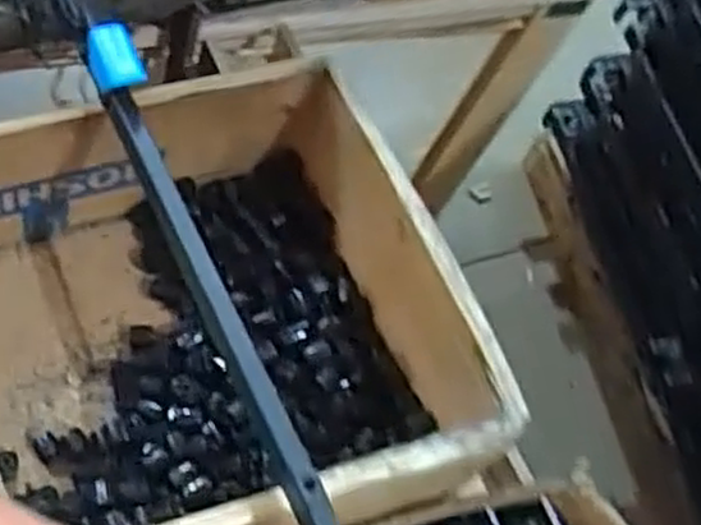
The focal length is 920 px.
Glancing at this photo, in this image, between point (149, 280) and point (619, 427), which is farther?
point (619, 427)

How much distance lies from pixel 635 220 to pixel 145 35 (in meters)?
1.10

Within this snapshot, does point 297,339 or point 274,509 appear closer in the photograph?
point 274,509

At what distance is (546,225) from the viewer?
189.7cm

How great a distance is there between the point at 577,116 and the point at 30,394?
48.96 inches

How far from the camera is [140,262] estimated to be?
86.2cm

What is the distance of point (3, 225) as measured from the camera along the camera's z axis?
78.3 centimetres

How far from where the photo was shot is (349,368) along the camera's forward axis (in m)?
0.80

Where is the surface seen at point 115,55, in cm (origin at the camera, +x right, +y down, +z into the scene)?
(-16.8, -15.0, 63.8)

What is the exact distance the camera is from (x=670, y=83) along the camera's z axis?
1643mm

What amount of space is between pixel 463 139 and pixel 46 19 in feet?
2.74

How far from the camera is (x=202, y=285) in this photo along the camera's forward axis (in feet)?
2.02

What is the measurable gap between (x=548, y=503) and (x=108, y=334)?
37.1 cm

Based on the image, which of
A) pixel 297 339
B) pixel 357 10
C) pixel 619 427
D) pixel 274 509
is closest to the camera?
pixel 274 509

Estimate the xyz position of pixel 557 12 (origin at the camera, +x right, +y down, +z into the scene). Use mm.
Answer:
(246, -322, 1271)

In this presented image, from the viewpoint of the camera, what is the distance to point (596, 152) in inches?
71.03

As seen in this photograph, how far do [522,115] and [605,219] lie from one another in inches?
9.67

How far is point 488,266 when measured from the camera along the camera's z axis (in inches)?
72.86

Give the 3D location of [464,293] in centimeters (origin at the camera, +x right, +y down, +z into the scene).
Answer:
(7.5, 2.1, 71.9)

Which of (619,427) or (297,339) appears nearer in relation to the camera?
(297,339)

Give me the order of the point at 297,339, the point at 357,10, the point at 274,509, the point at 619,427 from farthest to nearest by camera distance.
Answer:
the point at 619,427, the point at 357,10, the point at 297,339, the point at 274,509

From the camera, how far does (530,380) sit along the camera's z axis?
5.962ft

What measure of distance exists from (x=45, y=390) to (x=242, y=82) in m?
0.32
